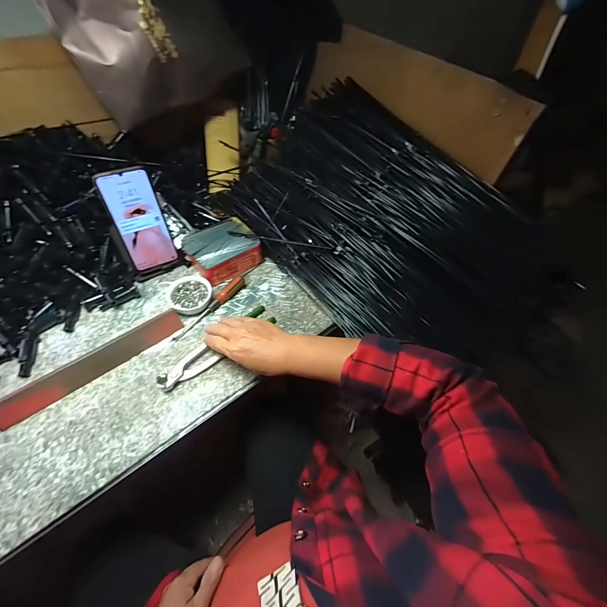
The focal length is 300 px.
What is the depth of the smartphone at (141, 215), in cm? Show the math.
Edges: (115, 170), (158, 270)
Physical span parallel to the image plane ≈ 18.4 cm
Span in pixels = √((158 − 115)² + (270 − 170)²) = 109 px
Depth = focal length × physical span ÷ span in pixels = 300 × 18.4 ÷ 109 = 50.6 cm
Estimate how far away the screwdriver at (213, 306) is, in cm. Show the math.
Edges: (176, 340), (242, 276)
Physical span parallel to the image plane ≈ 15.9 cm
Span in pixels = √((242 − 176)² + (340 − 276)²) = 92 px
Depth = focal length × physical span ÷ span in pixels = 300 × 15.9 ÷ 92 = 51.8 cm
